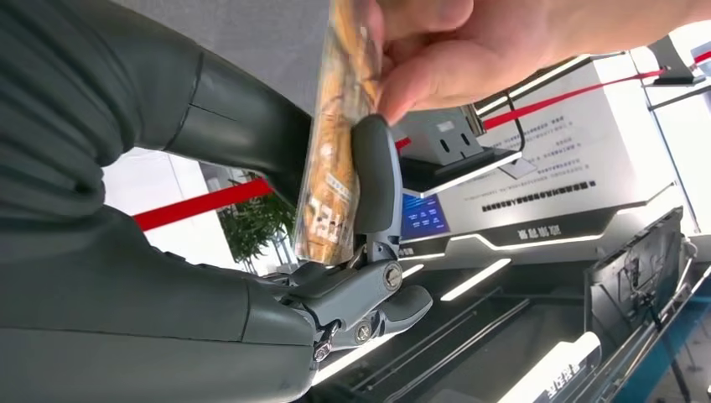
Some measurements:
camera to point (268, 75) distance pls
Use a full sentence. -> Point (268, 75) has a depth from the camera of 233.8 cm.
